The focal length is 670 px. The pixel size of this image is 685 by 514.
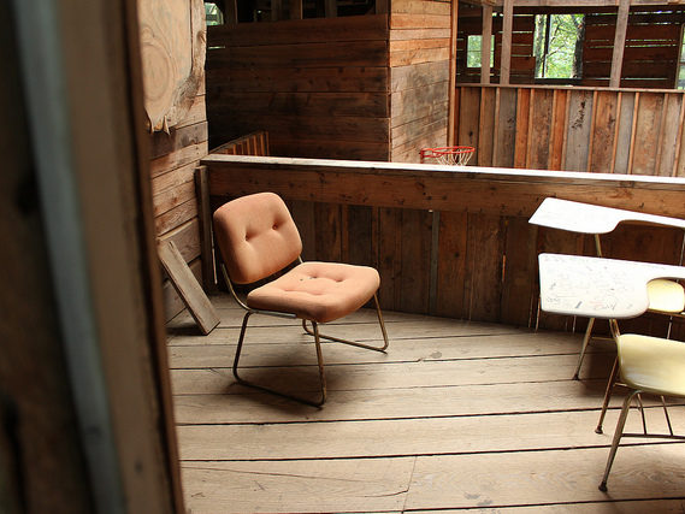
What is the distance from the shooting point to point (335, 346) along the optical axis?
3.16 meters

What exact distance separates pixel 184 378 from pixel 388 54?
113 inches

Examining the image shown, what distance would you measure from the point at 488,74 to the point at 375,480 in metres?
6.04

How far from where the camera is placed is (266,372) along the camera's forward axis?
292 cm

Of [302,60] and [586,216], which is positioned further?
[302,60]

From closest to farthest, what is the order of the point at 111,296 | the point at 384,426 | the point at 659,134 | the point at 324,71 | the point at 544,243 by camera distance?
the point at 111,296 → the point at 384,426 → the point at 544,243 → the point at 324,71 → the point at 659,134

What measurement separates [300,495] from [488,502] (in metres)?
0.59

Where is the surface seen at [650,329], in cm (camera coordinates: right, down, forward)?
(141, 33, 309)

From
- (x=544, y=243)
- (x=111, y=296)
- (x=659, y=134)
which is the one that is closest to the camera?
(x=111, y=296)

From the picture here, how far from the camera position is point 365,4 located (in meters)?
5.88

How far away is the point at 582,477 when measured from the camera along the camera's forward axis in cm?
220

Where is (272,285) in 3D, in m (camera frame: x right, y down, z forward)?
(-0.30, 0.12, 2.83)

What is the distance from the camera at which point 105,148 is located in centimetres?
52

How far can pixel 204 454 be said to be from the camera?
7.70 feet

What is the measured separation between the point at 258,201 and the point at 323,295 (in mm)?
522

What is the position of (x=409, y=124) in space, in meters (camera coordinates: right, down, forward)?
(0.54, -1.07, 5.43)

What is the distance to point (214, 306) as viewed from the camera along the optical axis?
3.66 metres

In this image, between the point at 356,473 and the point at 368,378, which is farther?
the point at 368,378

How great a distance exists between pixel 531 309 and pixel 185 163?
1.89 meters

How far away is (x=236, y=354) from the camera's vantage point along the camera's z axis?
2.84m

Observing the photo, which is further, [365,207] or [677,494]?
[365,207]

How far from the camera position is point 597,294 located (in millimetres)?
2136

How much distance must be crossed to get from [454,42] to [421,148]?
1.24m
